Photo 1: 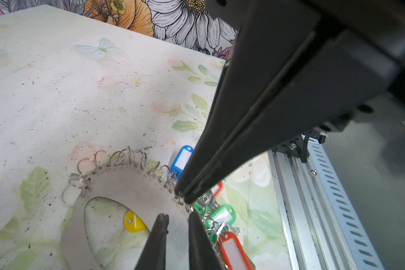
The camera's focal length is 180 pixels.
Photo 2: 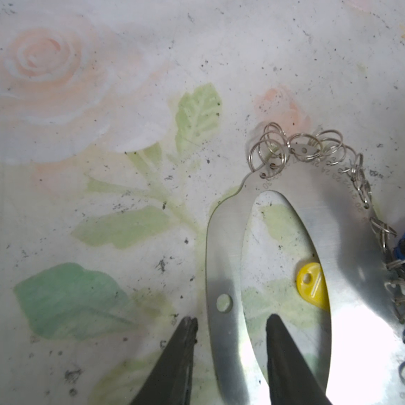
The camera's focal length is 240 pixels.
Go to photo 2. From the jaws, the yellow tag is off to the right as seen in the photo.
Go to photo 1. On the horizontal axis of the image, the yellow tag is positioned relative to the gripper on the left.
